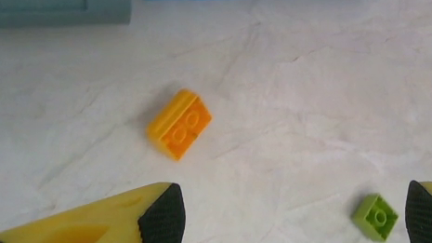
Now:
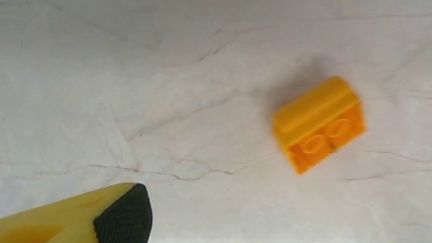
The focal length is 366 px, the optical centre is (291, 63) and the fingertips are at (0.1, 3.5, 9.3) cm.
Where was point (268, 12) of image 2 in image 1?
[121, 66]
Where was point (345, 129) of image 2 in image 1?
[197, 120]
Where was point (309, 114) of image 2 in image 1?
[168, 115]
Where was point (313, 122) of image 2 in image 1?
[172, 119]
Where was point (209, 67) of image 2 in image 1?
[89, 115]
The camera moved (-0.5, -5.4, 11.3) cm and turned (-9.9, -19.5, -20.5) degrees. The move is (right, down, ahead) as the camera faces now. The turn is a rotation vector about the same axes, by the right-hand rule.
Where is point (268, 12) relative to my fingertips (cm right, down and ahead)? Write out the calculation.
In image 1: (121, 66)
Lens distortion: small
Without the rotation = (121, 66) rotated by (9.9, 19.5, 20.5) degrees = (272, -30)
Parallax in y = -30 - 12 = -42 px
Pixels from centre = -30 - 63 = -93 px
Depth = (focal length * move down - pixels from centre * move ahead) / parallax = (366 * (-5.4) - (-93) * 11.3) / (-42) = (-1976.4 - (-1050.9)) / (-42) = -925.5 / (-42) = 22.0 cm
Right of the camera = (x - centre x) * depth / focal length = (268 - 291) * 22.0 / 366 = -1.4 cm
Down from the camera = (y - centre y) * depth / focal length = (12 - 63) * 22.0 / 366 = -3.1 cm
From the fingertips = (right, down, depth) - fingertips = (-1.4, -3.1, 22.0) - (0.1, 3.5, 9.3) = (-1.5, -6.6, 12.7) cm
If I closed now, would that point be between the fingertips? no
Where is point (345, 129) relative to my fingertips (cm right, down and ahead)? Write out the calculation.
In image 1: (197, 120)
Lens distortion: small
Without the rotation = (197, 120) rotated by (9.9, 19.5, 20.5) degrees = (319, 43)
Parallax in y = 43 - 129 = -86 px
Pixels from centre = 43 - 63 = -20 px
Depth = (focal length * move down - pixels from centre * move ahead) / parallax = (366 * (-5.4) - (-20) * 11.3) / (-86) = (-1976.4 - (-226)) / (-86) = -1750.4 / (-86) = 20.4 cm
Right of the camera = (x - centre x) * depth / focal length = (345 - 291) * 20.4 / 366 = 3.0 cm
Down from the camera = (y - centre y) * depth / focal length = (129 - 63) * 20.4 / 366 = 3.7 cm
From the fingertips = (right, down, depth) - fingertips = (3.0, 3.7, 20.4) - (0.1, 3.5, 9.3) = (2.9, 0.2, 11.1) cm
If I closed now, would that point be between the fingertips? no
